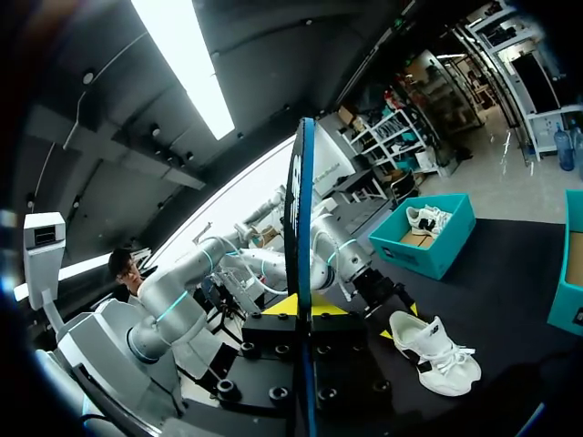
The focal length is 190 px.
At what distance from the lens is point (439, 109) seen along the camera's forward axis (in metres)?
3.57

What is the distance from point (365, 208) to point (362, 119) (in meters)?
2.94

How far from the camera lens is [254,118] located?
13.650 feet

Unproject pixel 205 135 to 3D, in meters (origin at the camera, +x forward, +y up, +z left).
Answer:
(3.237, 1.826, 2.066)

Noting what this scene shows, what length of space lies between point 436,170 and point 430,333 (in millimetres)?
3534

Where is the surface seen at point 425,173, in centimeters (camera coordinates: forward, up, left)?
(327.0, 103.5, -245.1)

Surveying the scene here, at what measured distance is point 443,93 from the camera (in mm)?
3169

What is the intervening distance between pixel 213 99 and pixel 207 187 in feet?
11.95

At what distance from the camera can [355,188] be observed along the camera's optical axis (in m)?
3.54

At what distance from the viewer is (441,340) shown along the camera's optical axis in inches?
9.80

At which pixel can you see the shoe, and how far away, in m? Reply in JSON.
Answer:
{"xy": [434, 350], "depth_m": 0.249}

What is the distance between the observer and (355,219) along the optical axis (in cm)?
162.6

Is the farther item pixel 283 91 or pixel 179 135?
pixel 283 91

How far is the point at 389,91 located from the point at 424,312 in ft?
11.19

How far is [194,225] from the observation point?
452.9 centimetres

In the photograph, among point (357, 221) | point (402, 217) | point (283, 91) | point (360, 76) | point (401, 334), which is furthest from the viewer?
point (283, 91)

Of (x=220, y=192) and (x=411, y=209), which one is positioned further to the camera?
(x=220, y=192)

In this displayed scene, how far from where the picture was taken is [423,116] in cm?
235.0

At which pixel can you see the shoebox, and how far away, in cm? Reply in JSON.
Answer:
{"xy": [429, 250], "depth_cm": 46.4}
